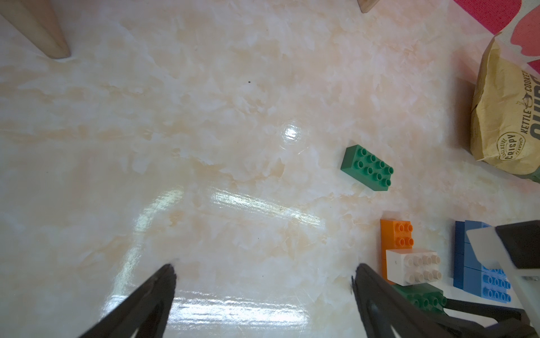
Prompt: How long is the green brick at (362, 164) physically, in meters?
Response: 0.068m

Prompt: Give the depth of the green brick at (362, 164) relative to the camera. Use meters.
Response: 0.232m

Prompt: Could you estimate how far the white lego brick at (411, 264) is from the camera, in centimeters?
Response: 22.0cm

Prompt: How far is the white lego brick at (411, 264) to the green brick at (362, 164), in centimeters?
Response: 12.0cm

